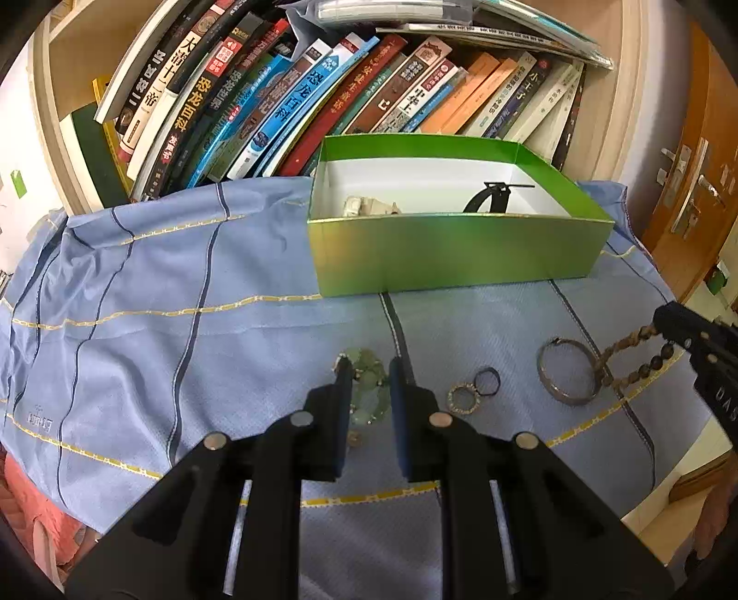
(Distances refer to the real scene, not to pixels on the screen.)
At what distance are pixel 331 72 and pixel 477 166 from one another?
0.230 m

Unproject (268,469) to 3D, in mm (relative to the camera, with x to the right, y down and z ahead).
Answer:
(-25, 43, 56)

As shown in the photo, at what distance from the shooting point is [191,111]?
0.209 metres

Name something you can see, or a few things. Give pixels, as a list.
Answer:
- green bead bracelet [367, 393]

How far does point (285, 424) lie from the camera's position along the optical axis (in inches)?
2.89

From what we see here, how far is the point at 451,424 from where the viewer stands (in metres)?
0.074

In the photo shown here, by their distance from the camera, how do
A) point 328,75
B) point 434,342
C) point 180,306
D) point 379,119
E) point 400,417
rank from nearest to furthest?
point 400,417, point 434,342, point 180,306, point 328,75, point 379,119

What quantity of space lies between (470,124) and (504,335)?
0.958 ft

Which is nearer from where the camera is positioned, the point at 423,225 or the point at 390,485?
the point at 390,485

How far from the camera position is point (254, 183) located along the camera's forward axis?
319 millimetres

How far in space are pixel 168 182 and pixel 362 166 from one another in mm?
261

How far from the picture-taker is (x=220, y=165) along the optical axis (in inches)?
12.77

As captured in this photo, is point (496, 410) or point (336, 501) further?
point (496, 410)

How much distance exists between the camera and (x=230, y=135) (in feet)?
0.928

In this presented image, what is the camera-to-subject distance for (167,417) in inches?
5.80

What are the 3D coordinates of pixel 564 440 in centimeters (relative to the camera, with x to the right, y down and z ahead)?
(13.2, 9.9, 13.9)

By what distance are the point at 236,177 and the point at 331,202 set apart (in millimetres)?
151

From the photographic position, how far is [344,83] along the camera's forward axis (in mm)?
263
